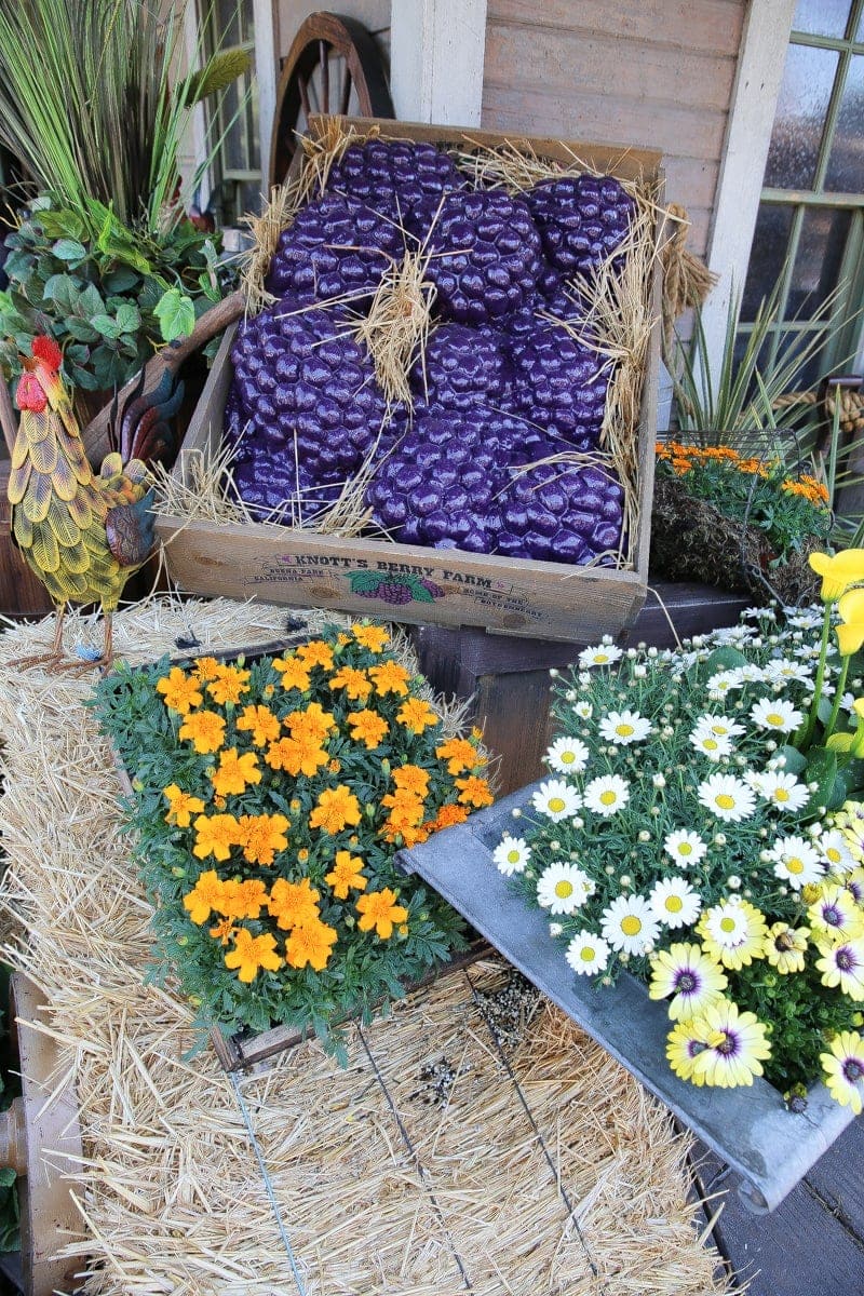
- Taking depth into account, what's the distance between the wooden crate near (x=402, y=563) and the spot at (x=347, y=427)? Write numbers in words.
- twenty-three centimetres
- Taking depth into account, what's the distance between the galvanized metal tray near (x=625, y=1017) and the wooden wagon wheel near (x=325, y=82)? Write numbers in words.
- one hundred eighty-seven centimetres
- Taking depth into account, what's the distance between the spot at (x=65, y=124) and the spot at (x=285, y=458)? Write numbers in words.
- sixty-five centimetres
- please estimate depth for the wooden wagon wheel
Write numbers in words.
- two hundred four centimetres
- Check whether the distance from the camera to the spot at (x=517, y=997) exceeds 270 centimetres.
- no
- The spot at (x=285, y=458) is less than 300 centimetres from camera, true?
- yes
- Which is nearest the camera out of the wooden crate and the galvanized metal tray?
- the galvanized metal tray
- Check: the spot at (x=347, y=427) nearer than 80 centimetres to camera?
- no
